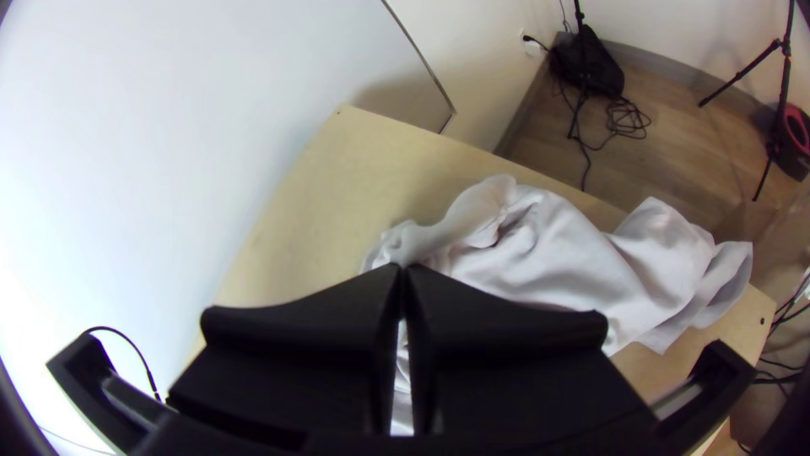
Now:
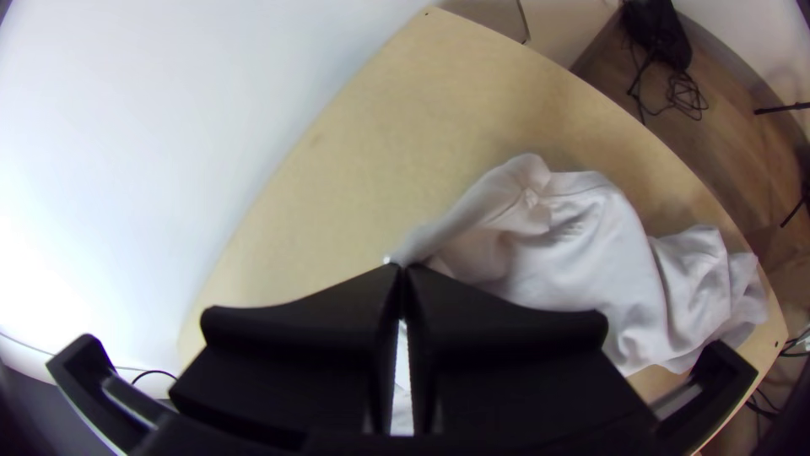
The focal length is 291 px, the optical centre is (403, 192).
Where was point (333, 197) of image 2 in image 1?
[272, 290]
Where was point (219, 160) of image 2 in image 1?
[178, 261]
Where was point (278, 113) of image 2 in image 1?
[223, 219]
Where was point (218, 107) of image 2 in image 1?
[171, 214]
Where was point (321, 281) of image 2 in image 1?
hidden
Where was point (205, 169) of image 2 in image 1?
[166, 269]
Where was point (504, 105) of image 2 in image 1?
[399, 188]
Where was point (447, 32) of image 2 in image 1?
[353, 128]
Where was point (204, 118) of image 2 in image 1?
[161, 224]
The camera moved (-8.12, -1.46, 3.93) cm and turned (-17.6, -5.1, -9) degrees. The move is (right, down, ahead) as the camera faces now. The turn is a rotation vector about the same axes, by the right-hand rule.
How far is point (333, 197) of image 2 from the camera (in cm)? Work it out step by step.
Same point in image 1: (272, 290)
Lens distortion: too large to triangulate
Depth ≈ 41.5 cm
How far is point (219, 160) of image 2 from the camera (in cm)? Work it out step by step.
Same point in image 1: (178, 261)
Lens distortion: too large to triangulate
Depth ≈ 45.9 cm
